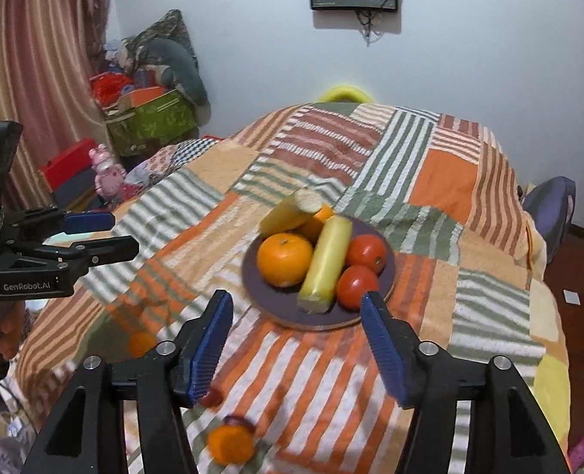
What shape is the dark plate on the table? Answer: Round
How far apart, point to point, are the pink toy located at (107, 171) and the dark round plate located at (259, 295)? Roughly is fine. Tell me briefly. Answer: Estimated: 0.88 m.
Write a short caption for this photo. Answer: A black gripper reaches over a table where colorful produce is arranged on a patterned cloth.
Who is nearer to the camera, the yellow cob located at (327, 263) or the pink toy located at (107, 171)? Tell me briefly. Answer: The yellow cob sits closer.
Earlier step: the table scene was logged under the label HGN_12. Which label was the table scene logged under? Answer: HGN_12
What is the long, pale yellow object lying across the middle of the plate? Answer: A corn cob
